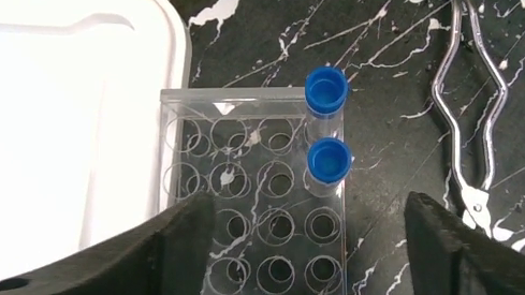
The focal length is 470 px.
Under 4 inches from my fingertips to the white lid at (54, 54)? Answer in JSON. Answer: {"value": false}
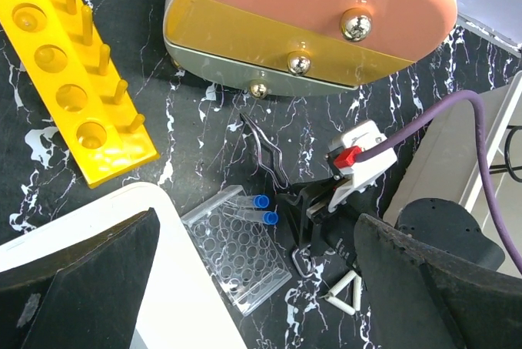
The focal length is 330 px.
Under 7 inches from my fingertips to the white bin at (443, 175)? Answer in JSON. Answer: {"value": false}
